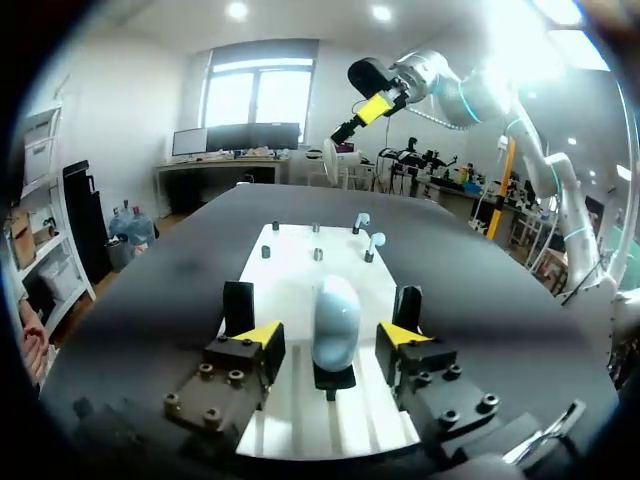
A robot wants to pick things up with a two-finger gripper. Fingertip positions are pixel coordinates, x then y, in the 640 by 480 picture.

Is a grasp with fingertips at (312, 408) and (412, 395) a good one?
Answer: No

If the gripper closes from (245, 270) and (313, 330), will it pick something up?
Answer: No

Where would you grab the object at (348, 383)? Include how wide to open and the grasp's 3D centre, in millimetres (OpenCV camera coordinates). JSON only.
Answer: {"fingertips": [[289, 344], [374, 342]], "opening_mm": 46, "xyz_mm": [2, 53, 102]}

